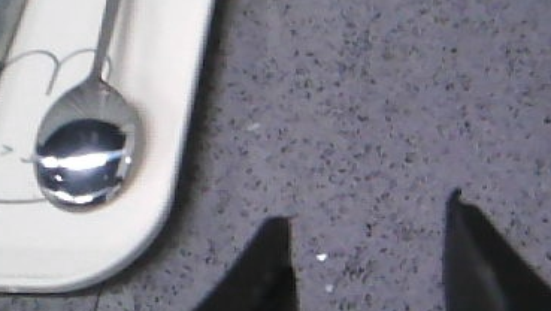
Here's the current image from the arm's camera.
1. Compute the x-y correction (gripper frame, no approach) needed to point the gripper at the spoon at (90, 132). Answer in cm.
Left 10.0 cm; down 4.6 cm.
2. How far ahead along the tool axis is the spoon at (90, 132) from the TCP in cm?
Approx. 14.2 cm.
